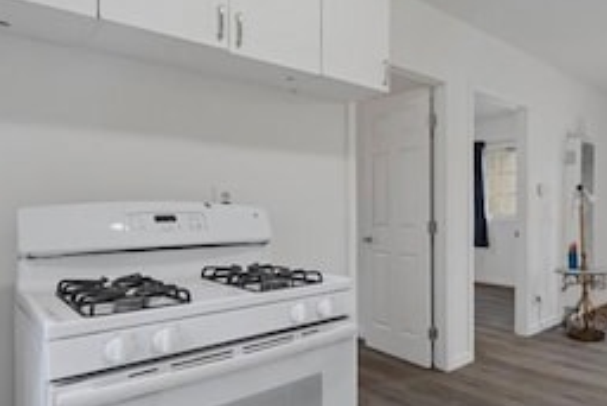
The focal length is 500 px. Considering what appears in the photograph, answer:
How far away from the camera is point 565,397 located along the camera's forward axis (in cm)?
256

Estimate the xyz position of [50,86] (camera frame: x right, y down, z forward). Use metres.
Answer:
(-0.78, -0.39, 2.04)

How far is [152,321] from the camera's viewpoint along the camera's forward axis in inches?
51.8

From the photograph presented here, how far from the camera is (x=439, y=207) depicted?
125 inches

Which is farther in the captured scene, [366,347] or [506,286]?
[506,286]

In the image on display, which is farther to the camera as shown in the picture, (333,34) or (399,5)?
(399,5)

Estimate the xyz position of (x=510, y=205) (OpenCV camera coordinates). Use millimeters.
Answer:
(2831, 30, 6131)

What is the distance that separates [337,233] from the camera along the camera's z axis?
2.67m

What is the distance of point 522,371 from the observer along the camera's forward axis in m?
3.04

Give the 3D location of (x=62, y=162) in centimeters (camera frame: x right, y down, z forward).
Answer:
(-76, -14, 205)

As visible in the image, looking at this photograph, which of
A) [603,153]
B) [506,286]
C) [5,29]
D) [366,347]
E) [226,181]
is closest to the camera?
[5,29]

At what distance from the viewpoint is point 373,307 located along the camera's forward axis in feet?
12.6

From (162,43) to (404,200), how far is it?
204 cm

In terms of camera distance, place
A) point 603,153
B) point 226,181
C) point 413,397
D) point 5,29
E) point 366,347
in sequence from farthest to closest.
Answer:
1. point 603,153
2. point 366,347
3. point 413,397
4. point 226,181
5. point 5,29

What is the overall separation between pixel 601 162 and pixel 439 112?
292cm

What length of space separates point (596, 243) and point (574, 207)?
2.64 feet

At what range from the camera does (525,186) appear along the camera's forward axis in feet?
12.5

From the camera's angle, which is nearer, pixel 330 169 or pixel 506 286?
pixel 330 169

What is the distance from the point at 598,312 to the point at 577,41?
264cm

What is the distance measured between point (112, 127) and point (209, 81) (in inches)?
16.6

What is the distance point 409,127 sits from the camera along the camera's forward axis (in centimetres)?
339

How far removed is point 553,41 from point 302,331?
10.4 feet

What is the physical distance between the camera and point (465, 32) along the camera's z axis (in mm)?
3275
